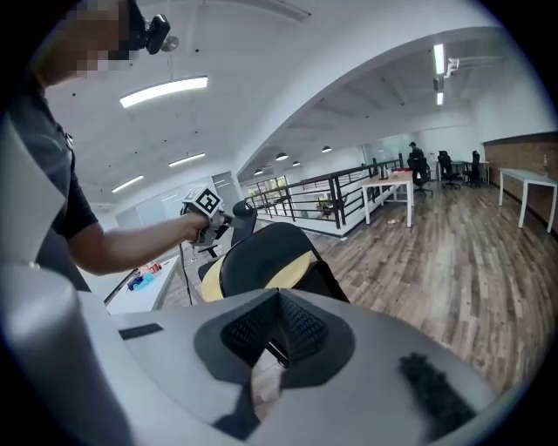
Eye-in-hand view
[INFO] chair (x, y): 261,247
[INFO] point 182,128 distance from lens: 9.6ft.
